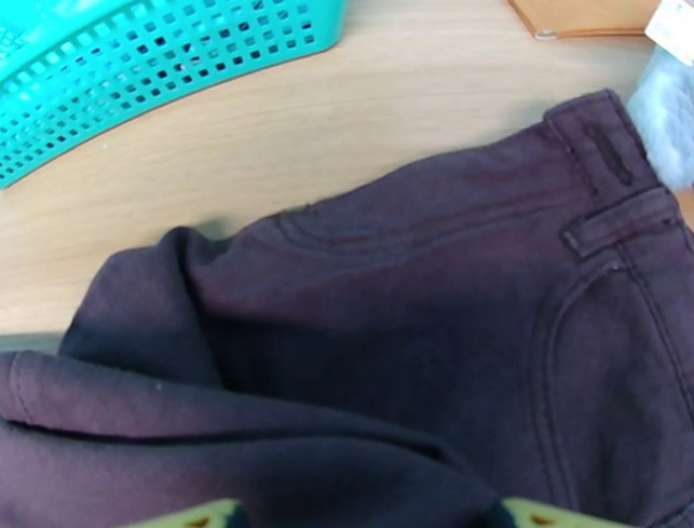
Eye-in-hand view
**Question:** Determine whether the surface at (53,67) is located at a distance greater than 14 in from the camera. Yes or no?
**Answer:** No

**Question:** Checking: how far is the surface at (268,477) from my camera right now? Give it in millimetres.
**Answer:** 120 mm

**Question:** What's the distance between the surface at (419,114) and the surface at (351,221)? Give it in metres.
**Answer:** 0.084 m

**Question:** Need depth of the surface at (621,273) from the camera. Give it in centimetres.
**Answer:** 15.3 cm

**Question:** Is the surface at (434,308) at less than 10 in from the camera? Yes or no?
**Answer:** Yes

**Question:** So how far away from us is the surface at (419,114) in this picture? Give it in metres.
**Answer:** 0.227 m

